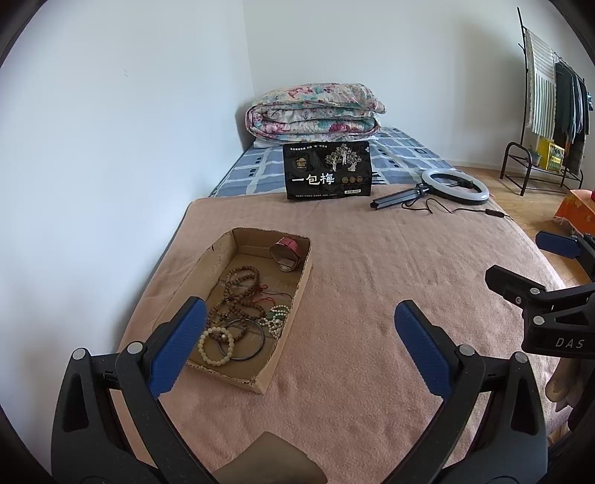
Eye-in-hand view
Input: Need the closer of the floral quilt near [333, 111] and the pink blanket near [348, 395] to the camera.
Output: the pink blanket
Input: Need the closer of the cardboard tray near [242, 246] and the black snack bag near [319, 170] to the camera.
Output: the cardboard tray
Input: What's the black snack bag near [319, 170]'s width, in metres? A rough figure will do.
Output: around 0.15 m
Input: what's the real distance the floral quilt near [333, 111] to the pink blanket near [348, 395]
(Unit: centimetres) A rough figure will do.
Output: around 119 cm
